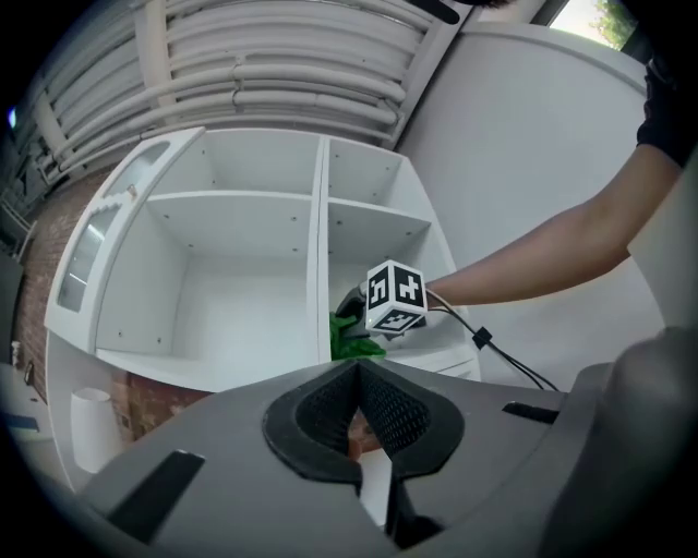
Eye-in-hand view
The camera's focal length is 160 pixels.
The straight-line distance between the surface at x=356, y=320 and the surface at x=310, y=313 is 11.8 centimetres.
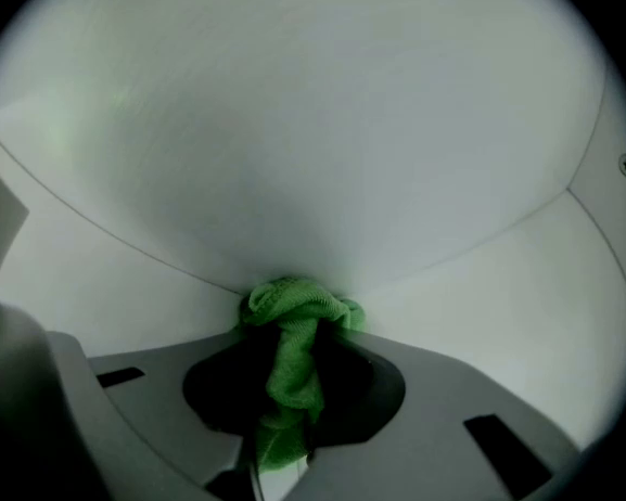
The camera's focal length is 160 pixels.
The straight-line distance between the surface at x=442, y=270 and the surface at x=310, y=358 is 10.3 centimetres.
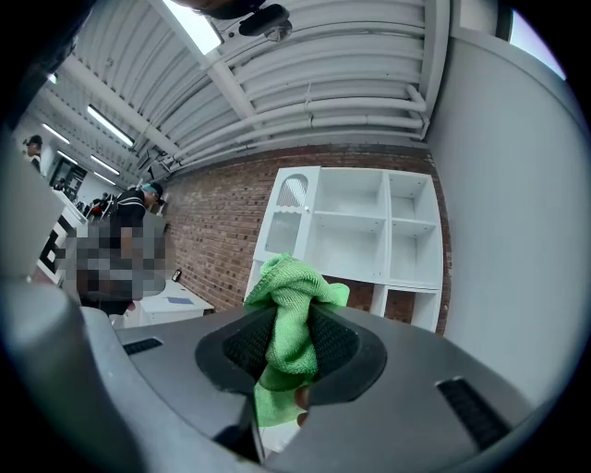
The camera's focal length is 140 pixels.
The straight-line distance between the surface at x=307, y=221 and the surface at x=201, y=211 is 155.6 centimetres.
